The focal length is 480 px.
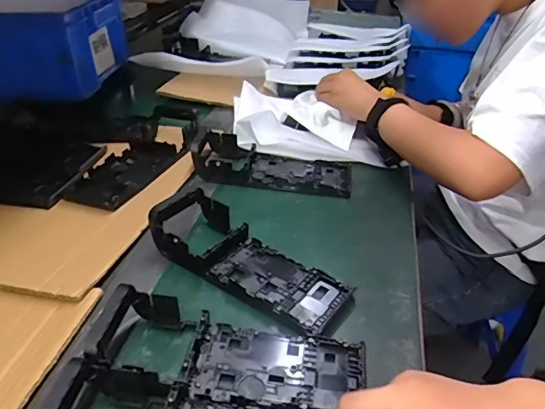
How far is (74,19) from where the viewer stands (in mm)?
801

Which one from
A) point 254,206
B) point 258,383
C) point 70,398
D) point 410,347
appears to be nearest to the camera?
point 70,398

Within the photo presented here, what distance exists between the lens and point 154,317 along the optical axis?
0.430 m

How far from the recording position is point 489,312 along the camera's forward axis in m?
0.872

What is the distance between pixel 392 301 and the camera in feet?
1.591

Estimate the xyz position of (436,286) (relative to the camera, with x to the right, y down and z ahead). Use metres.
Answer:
(0.291, 0.146, 0.837)

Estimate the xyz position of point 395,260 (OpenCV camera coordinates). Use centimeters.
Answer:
(14.2, 6.5, 54.8)

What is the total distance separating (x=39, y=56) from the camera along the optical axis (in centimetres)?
80.6

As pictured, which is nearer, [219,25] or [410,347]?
[410,347]

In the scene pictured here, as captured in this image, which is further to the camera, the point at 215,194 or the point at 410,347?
the point at 215,194

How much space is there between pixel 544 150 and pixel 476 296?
37.6 centimetres

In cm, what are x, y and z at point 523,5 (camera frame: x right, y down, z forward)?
(38.7, -30.6, 71.6)

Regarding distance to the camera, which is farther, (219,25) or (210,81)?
(219,25)

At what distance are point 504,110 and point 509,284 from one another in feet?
1.335

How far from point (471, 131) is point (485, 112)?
0.030m

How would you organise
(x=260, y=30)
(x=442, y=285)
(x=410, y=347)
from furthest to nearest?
(x=260, y=30), (x=442, y=285), (x=410, y=347)

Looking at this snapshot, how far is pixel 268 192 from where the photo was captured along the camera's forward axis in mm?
633

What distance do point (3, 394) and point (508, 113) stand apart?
1.857 feet

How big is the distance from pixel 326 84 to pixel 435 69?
70.4cm

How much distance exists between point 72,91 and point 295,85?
1.307ft

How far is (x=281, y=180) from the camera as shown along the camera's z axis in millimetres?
643

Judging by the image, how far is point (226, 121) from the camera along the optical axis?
0.841m

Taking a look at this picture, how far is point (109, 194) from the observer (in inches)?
23.58
